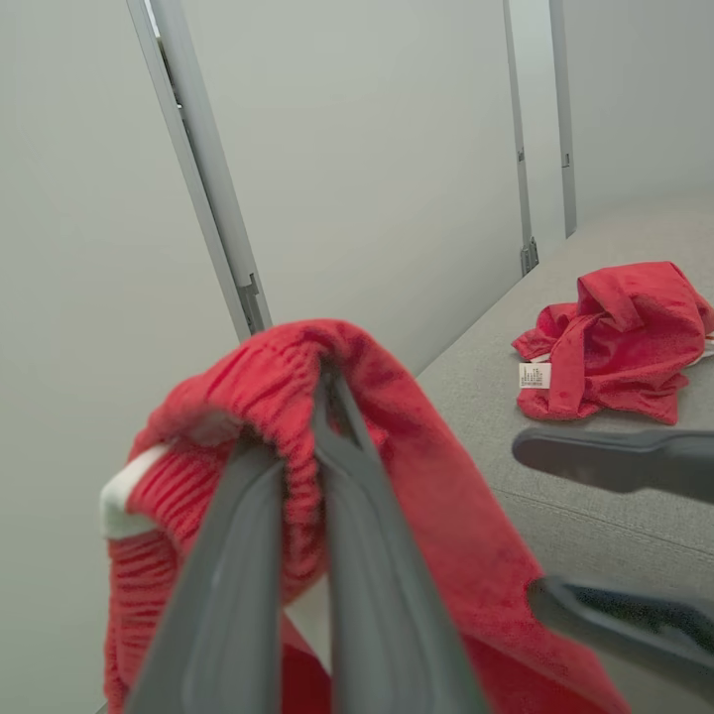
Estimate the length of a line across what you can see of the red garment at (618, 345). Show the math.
Actual size ≈ 13.2 cm
Edges: (616, 409), (621, 266)
Apparent size = √((621 - 616)² + (409 - 266)²) = 143 px
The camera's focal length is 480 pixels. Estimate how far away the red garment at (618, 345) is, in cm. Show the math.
Distance = focal length × actual size / apparent size = 480 × 13.2 / 143 = 44.3 cm
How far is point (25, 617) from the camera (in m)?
0.548
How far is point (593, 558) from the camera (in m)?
0.381
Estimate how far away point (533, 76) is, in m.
1.366
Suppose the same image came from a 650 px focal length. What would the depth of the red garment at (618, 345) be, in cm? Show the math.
Distance = focal length × actual size / apparent size = 650 × 13.2 / 143 = 60.0 cm
